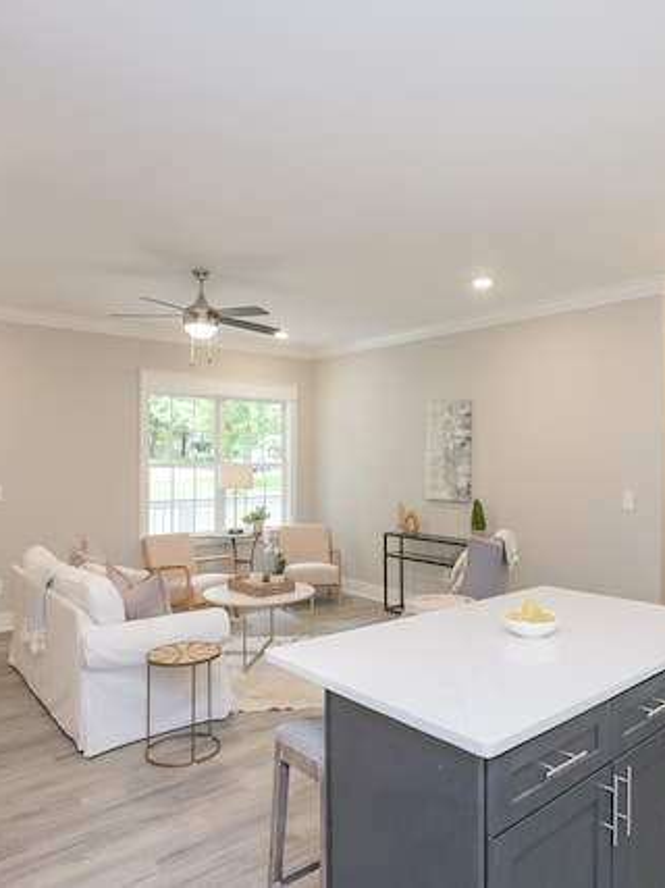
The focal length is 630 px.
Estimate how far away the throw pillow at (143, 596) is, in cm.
357.6
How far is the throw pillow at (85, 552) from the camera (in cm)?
446.9
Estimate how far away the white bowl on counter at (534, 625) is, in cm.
207.4
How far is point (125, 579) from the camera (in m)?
3.809
